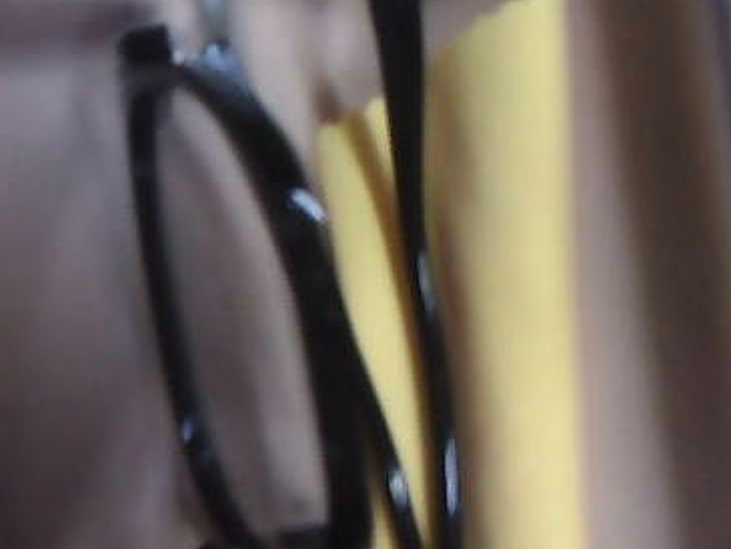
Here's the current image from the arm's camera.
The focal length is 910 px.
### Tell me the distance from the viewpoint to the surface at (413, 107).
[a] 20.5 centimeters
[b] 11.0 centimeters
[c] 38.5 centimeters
[b] 11.0 centimeters

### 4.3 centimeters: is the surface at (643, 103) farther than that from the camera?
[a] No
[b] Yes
[b] Yes

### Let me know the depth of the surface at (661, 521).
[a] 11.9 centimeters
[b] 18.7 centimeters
[a] 11.9 centimeters

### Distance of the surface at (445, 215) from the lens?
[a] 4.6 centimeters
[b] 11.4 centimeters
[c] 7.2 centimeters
[b] 11.4 centimeters

